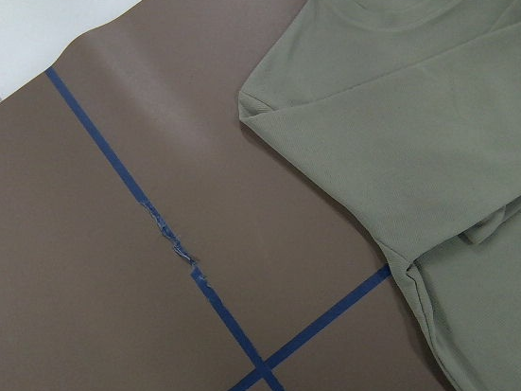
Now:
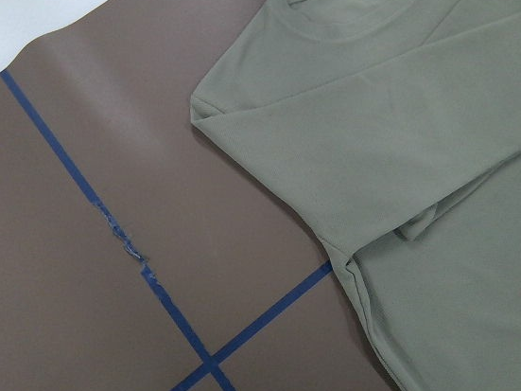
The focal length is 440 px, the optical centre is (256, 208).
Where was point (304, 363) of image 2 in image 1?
[362, 371]
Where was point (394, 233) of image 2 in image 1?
[459, 237]
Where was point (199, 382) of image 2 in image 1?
[251, 388]
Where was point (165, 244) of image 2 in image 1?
[215, 246]
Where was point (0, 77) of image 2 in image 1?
[46, 75]
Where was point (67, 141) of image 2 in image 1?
[114, 140]
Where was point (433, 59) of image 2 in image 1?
[499, 47]
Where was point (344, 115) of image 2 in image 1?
[402, 109]
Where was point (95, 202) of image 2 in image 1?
[144, 202]
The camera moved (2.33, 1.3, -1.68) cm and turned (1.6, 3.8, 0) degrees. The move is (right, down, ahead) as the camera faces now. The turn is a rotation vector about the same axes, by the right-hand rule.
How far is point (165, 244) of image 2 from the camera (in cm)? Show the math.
Same point in image 1: (215, 246)
Lens distortion: small
Corrected for the turn = (215, 246) rotated by (-1.6, -3.8, 0) degrees = (185, 259)
Shift in x = 185 - 165 = 20 px
Pixels from centre = 185 - 256 = -71 px
Depth = (focal length * move right - pixels from centre * move ahead) / shift = (440 * 2.33 - (-71) * (-1.68)) / 20 = (1025.2 - 119.28) / 20 = 905.92 / 20 = 45.3 cm
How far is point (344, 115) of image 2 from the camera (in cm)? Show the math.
Same point in image 1: (402, 109)
Lens distortion: small
Corrected for the turn = (402, 109) rotated by (-1.6, -3.8, 0) degrees = (370, 124)
Shift in x = 370 - 344 = 26 px
Pixels from centre = 370 - 256 = 114 px
Depth = (focal length * move right - pixels from centre * move ahead) / shift = (440 * 2.33 - 114 * (-1.68)) / 26 = (1025.2 - (-191.52)) / 26 = 1216.72 / 26 = 46.8 cm
